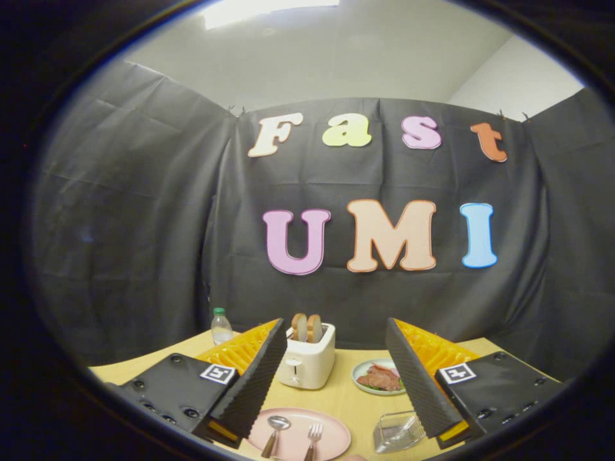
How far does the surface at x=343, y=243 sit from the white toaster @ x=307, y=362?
around 52.1 cm
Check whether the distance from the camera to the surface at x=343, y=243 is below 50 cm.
no
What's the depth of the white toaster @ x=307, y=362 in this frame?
around 38.7 cm
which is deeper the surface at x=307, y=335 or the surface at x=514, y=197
the surface at x=514, y=197
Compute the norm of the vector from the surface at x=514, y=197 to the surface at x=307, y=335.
around 106.3 cm
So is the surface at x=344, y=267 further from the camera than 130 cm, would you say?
no
